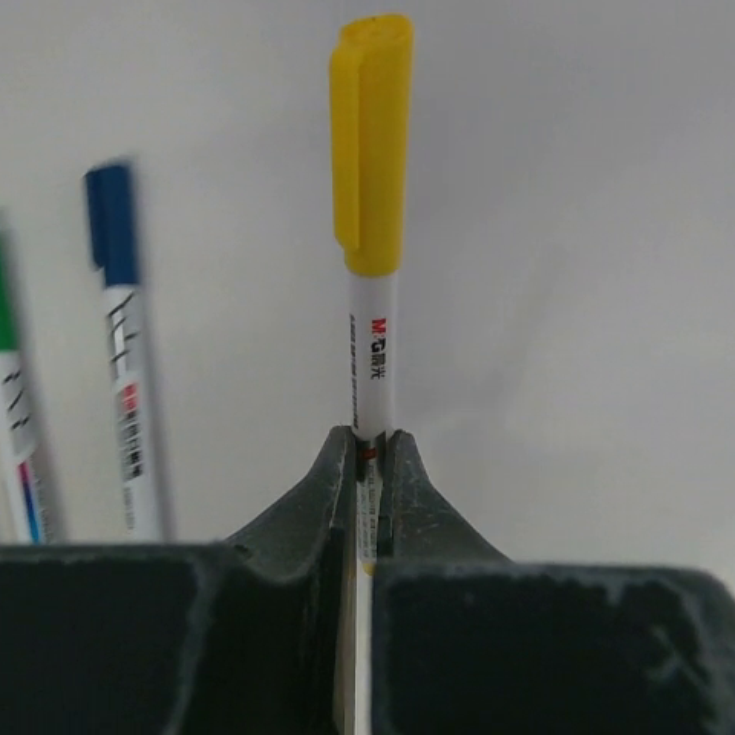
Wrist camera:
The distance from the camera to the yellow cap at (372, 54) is 3 inches.
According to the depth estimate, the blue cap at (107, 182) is 8 inches from the camera.
